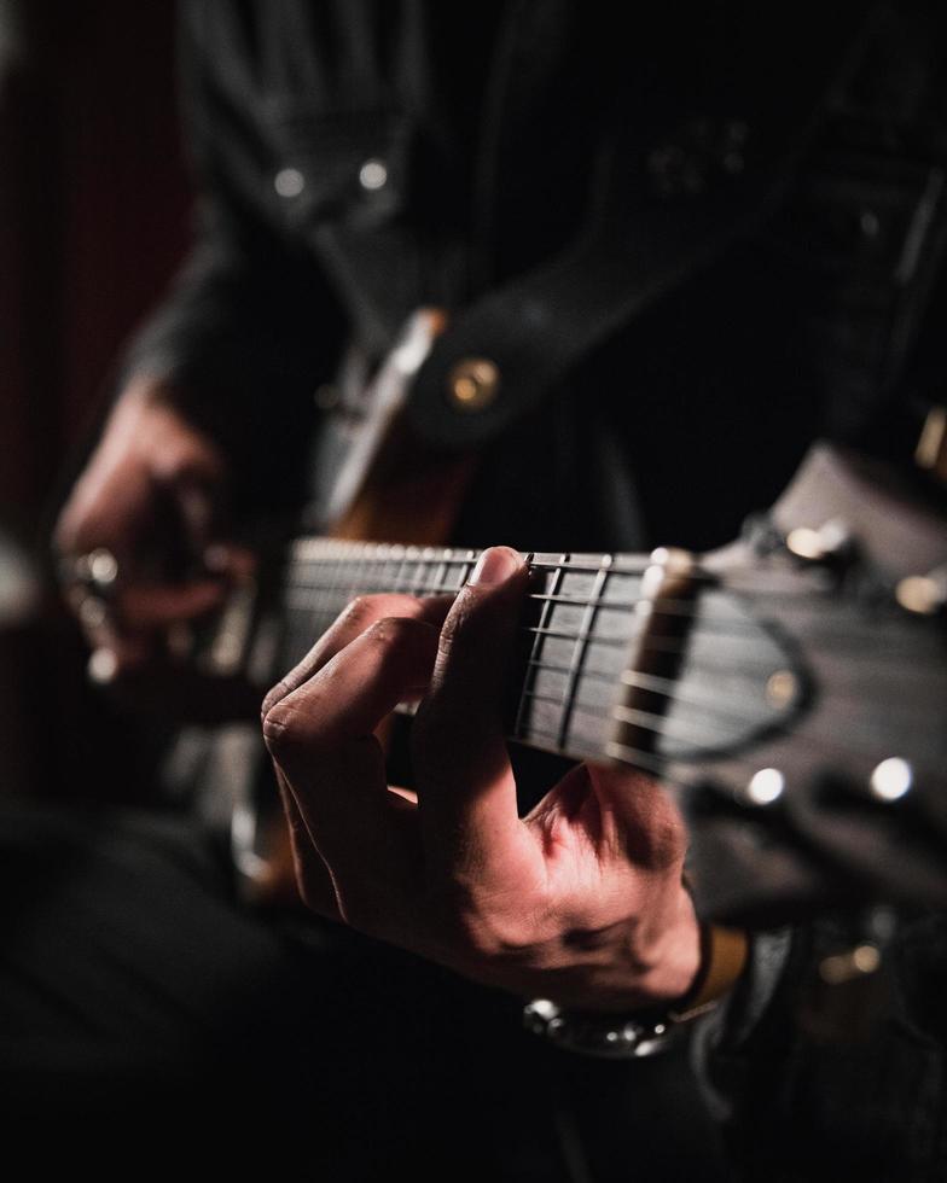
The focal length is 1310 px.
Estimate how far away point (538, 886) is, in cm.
33.7
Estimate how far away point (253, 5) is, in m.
0.784
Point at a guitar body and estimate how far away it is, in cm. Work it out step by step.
Position in the image: (346, 512)
Opposite edges: (244, 889), (437, 314)
Apparent size = √((437 − 244)² + (889 − 314)²) = 607 px
True size ≈ 28.2 cm
Distance = focal length × true size / apparent size = 1310 × 28.2 / 607 = 60.9 cm
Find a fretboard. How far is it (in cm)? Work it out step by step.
Position in the image: (567, 644)
Opposite edges: (288, 567), (770, 712)
Apparent size = √((770 − 288)² + (712 − 567)²) = 503 px
True size ≈ 11.4 cm
Distance = focal length × true size / apparent size = 1310 × 11.4 / 503 = 29.7 cm
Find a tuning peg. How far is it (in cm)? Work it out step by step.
Position in the image: (821, 542)
Opposite edges: (786, 545), (853, 541)
Apparent size = √((853 − 786)² + (545 − 541)²) = 67 px
True size ≈ 1.3 cm
Distance = focal length × true size / apparent size = 1310 × 1.3 / 67 = 25.4 cm
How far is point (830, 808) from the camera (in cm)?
25.3
